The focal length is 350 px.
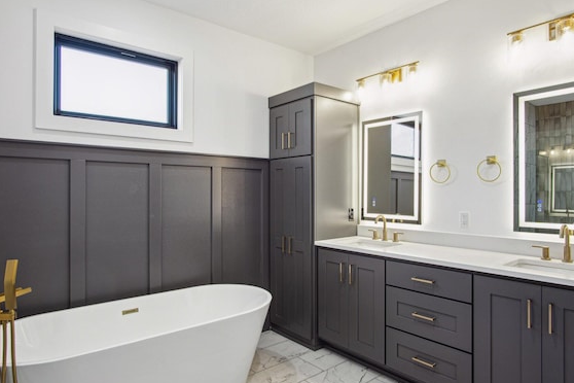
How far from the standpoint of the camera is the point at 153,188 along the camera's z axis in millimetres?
2814

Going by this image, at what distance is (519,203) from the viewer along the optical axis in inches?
93.7

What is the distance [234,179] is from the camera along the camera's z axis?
10.8ft

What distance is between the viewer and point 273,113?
11.4 ft

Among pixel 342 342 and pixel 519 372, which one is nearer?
pixel 519 372

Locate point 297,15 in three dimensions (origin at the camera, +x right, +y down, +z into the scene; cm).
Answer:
(9, -149, 304)

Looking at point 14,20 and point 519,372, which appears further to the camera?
point 14,20

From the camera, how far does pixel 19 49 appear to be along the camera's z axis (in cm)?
227

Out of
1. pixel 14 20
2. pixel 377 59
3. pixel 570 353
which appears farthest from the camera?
pixel 377 59

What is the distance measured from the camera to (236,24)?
126 inches

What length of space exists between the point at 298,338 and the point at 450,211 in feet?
5.59

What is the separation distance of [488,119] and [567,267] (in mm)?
1087

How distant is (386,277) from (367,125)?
1.50 m

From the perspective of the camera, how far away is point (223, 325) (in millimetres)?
2152

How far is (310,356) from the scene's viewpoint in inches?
114

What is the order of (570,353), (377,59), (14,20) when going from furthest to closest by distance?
(377,59) → (14,20) → (570,353)

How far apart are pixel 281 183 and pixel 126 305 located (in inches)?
64.9

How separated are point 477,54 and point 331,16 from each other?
3.99ft

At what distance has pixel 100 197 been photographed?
8.48 ft

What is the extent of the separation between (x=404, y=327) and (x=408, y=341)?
9 centimetres

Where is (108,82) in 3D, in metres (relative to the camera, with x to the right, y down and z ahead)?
(-1.39, -0.84, 2.77)

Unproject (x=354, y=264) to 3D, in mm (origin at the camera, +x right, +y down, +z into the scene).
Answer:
(521, 563, 2737)

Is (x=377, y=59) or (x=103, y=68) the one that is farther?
(x=377, y=59)
